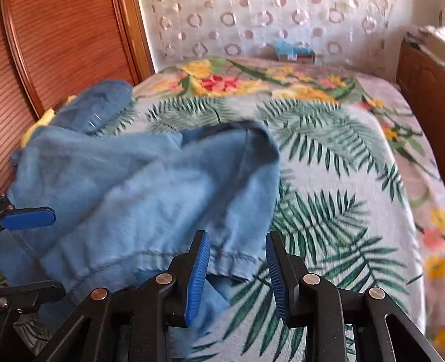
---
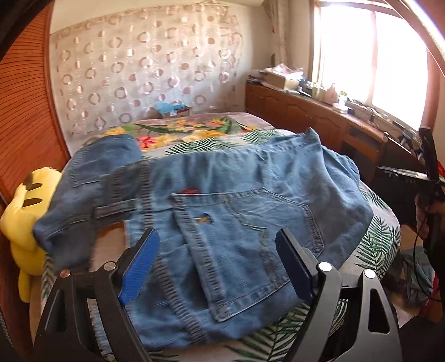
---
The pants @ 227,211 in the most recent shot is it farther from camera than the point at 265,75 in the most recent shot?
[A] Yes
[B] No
B
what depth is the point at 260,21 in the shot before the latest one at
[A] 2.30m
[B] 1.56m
B
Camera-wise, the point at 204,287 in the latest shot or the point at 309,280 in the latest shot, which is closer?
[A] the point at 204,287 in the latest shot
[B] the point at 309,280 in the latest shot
B
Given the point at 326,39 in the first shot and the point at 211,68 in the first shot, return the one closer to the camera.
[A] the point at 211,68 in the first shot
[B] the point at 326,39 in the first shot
A
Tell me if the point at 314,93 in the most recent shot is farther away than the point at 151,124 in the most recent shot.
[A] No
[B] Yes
B
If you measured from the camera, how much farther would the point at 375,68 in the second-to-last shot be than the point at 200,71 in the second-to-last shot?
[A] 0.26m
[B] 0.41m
A
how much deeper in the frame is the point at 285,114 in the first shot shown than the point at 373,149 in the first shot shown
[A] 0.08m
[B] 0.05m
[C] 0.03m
A
